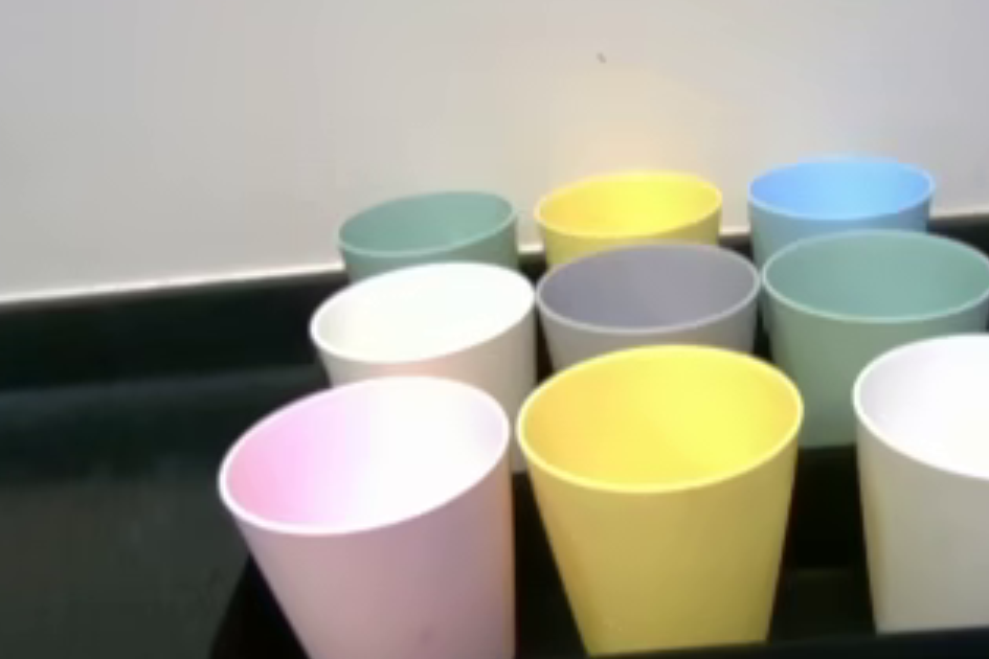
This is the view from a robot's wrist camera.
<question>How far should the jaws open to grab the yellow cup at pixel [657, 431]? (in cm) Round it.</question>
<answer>6cm</answer>
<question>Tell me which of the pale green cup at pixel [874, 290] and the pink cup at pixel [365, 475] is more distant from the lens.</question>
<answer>the pale green cup</answer>
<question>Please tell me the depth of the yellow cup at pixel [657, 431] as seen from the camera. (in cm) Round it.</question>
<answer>30cm</answer>
